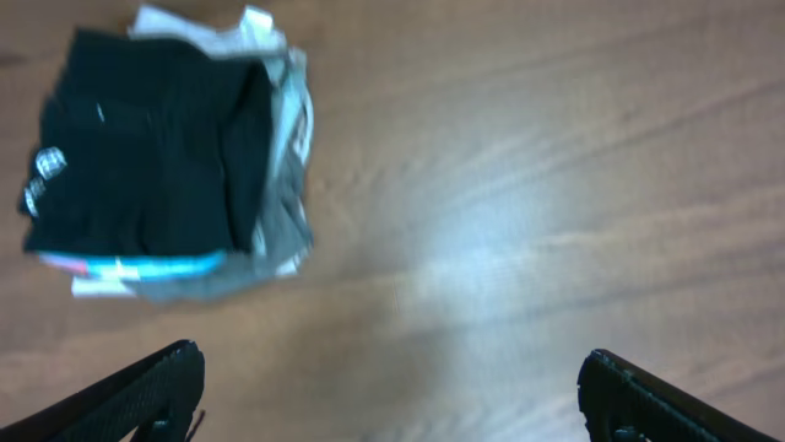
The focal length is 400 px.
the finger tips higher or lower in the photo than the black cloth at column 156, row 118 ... lower
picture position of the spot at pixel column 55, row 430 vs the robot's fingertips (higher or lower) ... lower
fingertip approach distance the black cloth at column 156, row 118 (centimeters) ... 29.3
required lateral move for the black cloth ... left
